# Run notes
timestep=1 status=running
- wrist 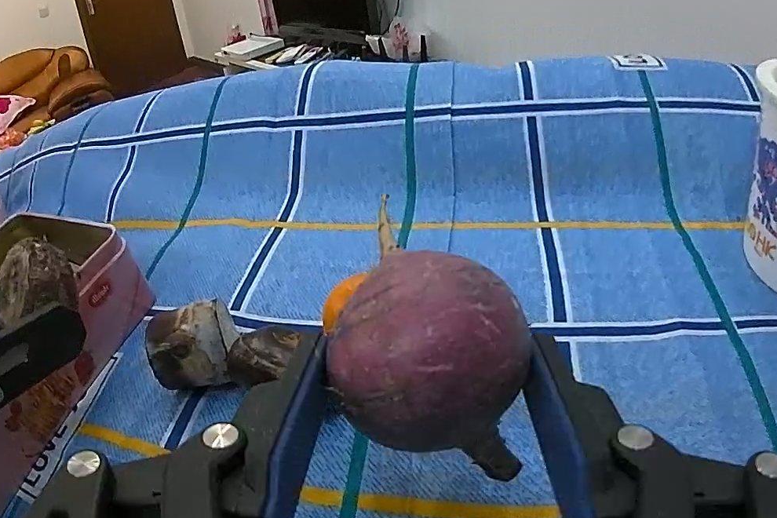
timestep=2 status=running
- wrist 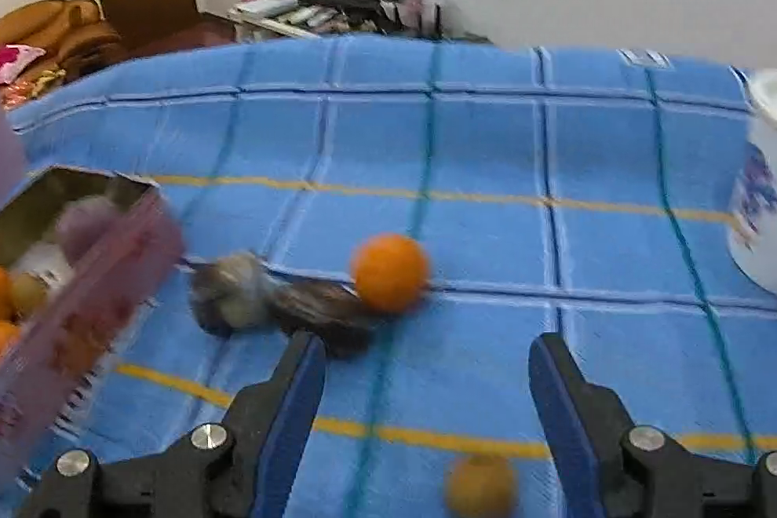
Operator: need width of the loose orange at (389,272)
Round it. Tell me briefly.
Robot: 4 centimetres, roughly.
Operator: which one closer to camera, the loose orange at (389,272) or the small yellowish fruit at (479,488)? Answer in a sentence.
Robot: That would be the small yellowish fruit.
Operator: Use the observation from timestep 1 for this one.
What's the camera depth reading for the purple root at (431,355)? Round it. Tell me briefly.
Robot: 9 centimetres.
